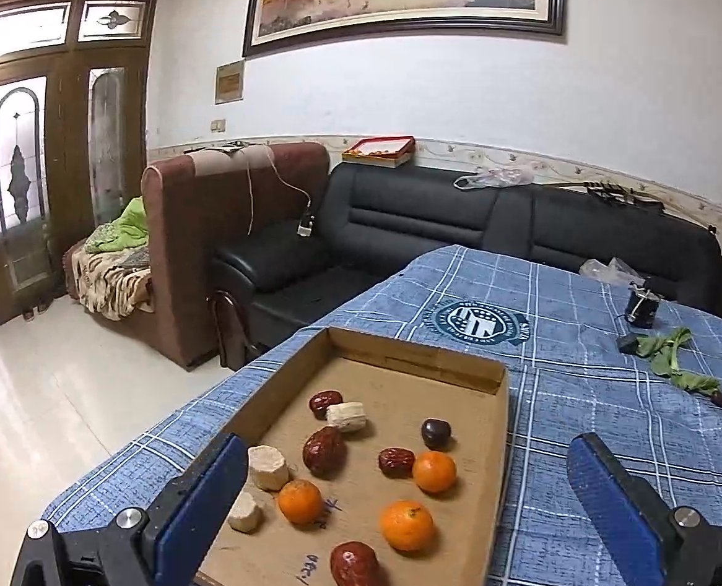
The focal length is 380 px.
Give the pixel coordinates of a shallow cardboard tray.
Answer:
(496, 395)

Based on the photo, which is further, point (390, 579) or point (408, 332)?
point (408, 332)

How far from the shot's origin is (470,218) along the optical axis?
1.444 m

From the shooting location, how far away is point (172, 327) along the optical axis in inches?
59.86

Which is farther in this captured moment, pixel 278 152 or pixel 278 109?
pixel 278 109

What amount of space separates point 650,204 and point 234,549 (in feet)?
5.541

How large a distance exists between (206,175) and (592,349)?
1427 millimetres

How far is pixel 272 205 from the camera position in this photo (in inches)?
67.00

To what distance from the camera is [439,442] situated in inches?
11.87

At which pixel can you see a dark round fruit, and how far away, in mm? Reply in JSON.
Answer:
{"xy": [434, 432], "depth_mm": 302}

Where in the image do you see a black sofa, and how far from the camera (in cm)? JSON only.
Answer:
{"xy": [472, 223], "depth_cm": 144.7}

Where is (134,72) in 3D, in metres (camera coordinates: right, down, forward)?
(-2.036, -1.941, 2.482)

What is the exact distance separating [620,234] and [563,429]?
118.7cm

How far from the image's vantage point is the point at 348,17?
1654 millimetres

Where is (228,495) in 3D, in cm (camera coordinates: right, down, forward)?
(-3.9, 5.5, 9.1)

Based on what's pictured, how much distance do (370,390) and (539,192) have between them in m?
1.302

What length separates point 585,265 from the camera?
0.959 meters

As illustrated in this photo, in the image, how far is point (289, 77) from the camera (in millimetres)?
1982

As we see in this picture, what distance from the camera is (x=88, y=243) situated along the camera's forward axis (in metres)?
1.986

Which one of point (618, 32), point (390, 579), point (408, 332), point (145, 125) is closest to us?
point (390, 579)
